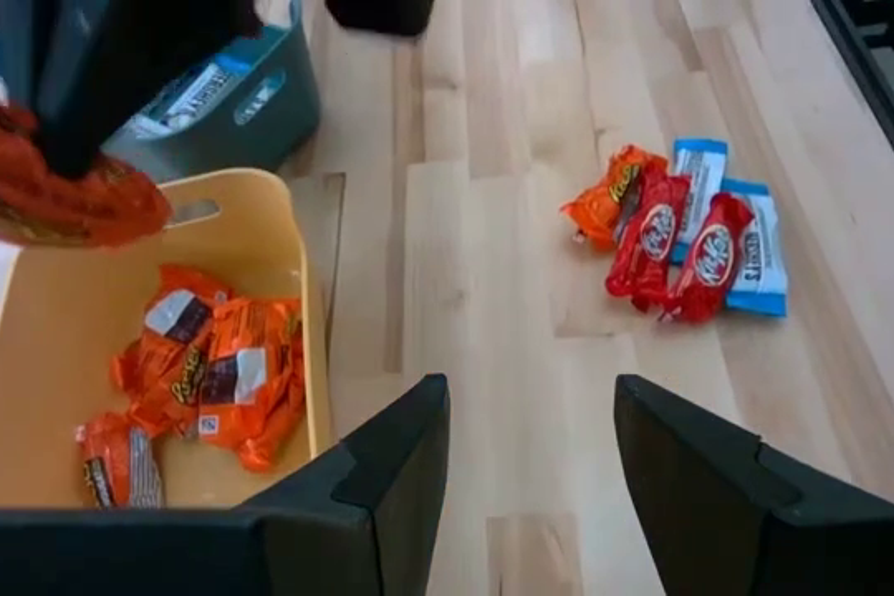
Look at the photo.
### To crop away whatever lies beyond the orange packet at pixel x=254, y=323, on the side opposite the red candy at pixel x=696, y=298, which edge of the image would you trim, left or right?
left

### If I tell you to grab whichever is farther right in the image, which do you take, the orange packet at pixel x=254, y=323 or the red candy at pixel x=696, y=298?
the red candy

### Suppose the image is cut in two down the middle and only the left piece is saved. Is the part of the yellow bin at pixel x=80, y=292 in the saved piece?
yes

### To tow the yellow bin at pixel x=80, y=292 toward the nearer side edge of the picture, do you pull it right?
no

